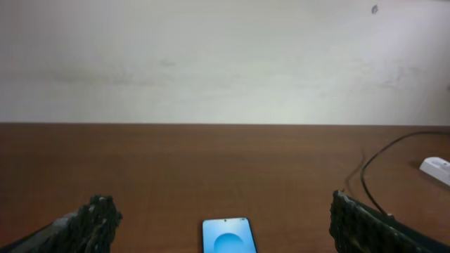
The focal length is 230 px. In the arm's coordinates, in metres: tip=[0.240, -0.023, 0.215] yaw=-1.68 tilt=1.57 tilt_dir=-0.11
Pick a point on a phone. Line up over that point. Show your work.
Phone: pixel (227, 232)
Spot straight below the gripper: below the image
Error right in the image ≈ 0.020 m
Error up in the image ≈ 0.168 m
Image right, in the arm's axes = (cos(yaw), sin(yaw)) = (cos(-1.68), sin(-1.68)) = (-0.109, -0.994)
Image up, in the arm's axes = (-sin(yaw), cos(yaw)) = (0.994, -0.109)
Move = error right * image right + error up * image up = 0.020 * (-0.109, -0.994) + 0.168 * (0.994, -0.109) = (0.165, -0.038) m
New position = tip + move = (0.240, -0.023) + (0.165, -0.038) = (0.405, -0.061) m
Length of the move = sqrt(0.165^2 + (-0.038)^2) = 0.169 m
Lined up before moving (within 0.02 m)? 0.169 >= 0.02, so no
